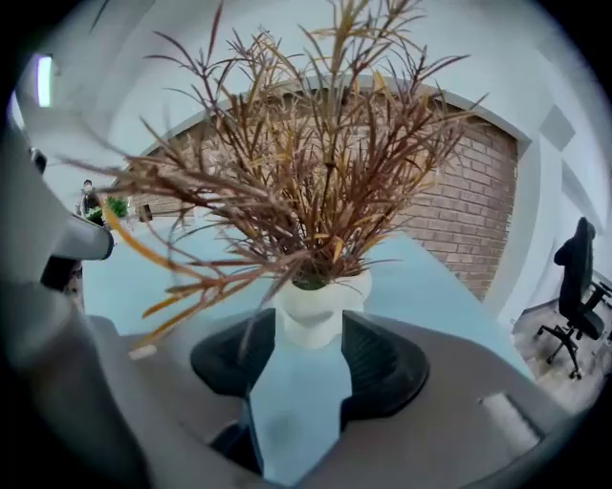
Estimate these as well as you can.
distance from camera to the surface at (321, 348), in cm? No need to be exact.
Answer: Approximately 12 centimeters.
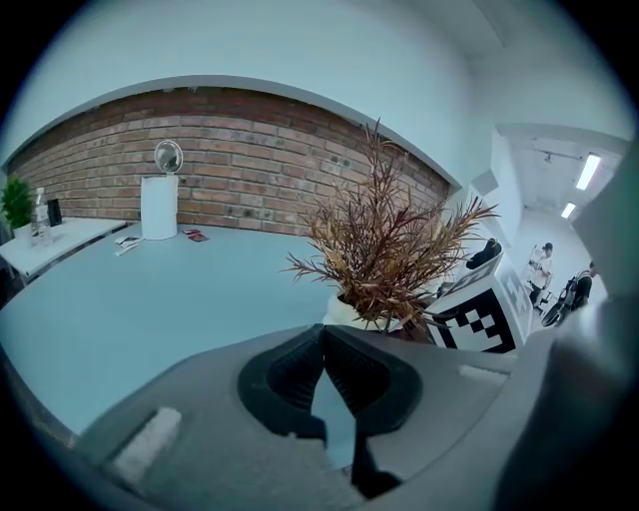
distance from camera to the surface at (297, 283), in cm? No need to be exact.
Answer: Approximately 36 centimeters.
